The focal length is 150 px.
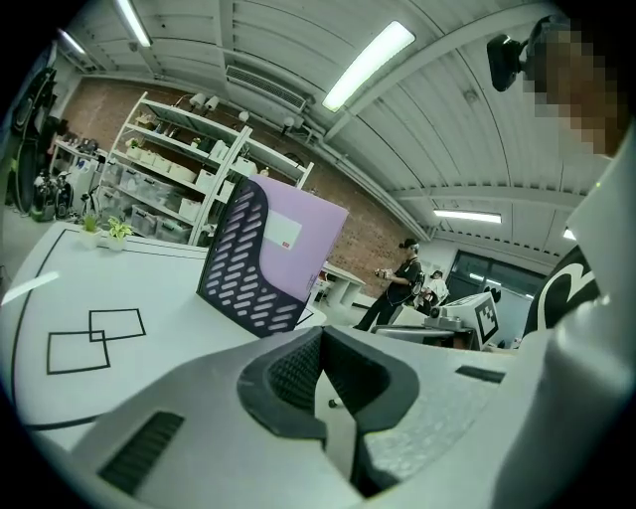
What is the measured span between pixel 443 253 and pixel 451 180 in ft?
7.705

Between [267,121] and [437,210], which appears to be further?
[437,210]

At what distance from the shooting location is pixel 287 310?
11.84 inches

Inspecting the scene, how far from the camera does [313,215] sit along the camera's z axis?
0.298 metres

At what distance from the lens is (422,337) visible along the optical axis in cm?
14.8

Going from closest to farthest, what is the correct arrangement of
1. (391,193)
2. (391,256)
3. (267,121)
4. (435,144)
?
(435,144) → (267,121) → (391,193) → (391,256)

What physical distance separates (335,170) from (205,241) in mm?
2694

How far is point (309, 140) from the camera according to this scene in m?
2.313

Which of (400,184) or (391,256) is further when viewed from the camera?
(391,256)

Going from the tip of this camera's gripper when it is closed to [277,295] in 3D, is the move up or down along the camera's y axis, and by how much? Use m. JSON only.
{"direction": "down", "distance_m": 0.036}

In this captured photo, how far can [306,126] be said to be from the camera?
200.2 cm

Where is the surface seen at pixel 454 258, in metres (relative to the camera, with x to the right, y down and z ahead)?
(3.630, 0.154, 3.264)

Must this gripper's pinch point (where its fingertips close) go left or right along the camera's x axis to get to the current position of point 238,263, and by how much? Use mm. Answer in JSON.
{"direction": "left", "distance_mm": 188}

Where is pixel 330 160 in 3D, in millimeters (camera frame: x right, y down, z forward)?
(193, -1720, 2526)

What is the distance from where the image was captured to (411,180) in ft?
8.371

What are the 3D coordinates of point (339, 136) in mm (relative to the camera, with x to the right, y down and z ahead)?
(353, -2128, 2331)

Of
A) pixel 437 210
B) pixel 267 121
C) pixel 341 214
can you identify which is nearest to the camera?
pixel 341 214

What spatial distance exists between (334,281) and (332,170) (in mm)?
2275

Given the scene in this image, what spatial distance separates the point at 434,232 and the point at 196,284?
16.651ft

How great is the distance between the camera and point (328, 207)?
0.296m

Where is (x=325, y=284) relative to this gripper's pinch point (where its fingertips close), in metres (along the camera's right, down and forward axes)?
(0.099, 0.560, 2.769)

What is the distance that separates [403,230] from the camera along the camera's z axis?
3937mm

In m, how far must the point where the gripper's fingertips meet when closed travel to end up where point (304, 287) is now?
0.197

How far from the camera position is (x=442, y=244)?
3.577 meters

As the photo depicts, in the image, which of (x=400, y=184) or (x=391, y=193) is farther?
(x=391, y=193)

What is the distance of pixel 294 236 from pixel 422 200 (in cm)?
372.1

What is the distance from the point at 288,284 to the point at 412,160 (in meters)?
2.881
